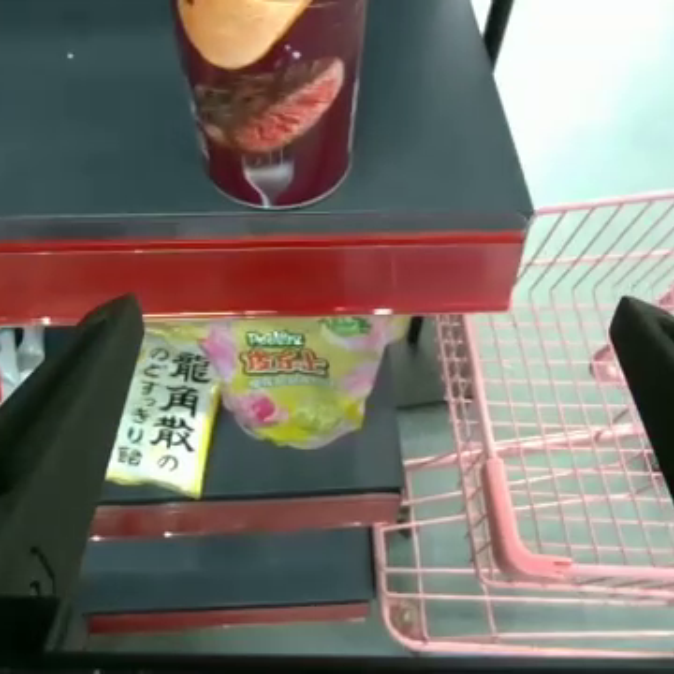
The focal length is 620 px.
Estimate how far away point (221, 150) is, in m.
0.233
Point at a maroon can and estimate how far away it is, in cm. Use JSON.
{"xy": [272, 94], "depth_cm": 20.6}
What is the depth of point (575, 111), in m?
1.791
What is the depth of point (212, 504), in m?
0.620
